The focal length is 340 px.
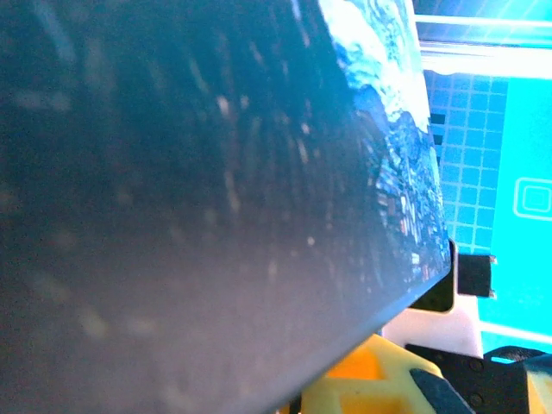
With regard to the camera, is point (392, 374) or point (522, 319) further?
point (522, 319)

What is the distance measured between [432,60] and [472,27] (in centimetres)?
8.4

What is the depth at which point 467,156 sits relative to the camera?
642mm

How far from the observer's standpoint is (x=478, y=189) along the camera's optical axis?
63.1 cm

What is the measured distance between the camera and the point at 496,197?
2.046 feet

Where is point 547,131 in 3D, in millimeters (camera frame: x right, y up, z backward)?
(510, 141, -624)

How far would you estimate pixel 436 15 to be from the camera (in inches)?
22.95

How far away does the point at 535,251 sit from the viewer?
23.62 inches

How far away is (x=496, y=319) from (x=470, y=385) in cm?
55.1

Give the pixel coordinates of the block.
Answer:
(172,190)

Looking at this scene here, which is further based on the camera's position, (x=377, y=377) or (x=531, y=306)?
(x=531, y=306)

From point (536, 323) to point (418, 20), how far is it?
0.579 m

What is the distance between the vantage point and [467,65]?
0.650m

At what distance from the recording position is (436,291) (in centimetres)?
18.5

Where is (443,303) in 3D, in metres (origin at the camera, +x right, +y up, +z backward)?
(0.092, -0.053, -0.183)

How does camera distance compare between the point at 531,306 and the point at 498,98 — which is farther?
the point at 498,98

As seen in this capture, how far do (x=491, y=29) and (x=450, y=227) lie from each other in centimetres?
36.1

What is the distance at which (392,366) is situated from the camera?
0.062 m
